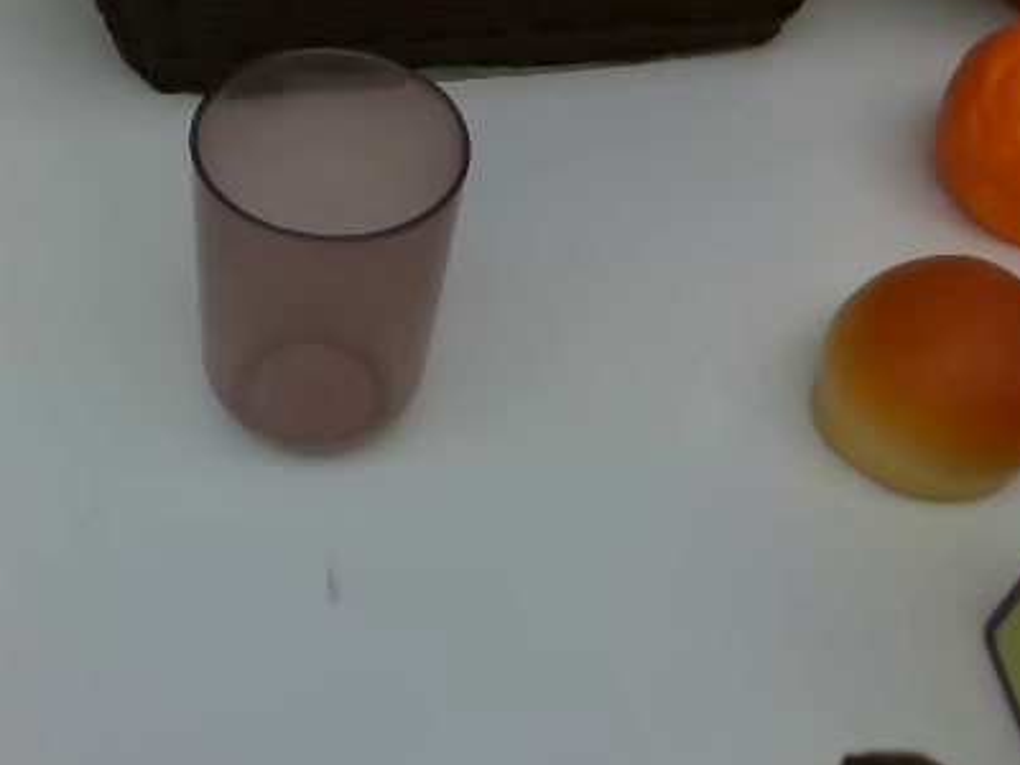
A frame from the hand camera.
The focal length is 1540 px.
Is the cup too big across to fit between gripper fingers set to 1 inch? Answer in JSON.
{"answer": true}

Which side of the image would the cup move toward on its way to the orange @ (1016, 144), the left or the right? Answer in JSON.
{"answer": "right"}

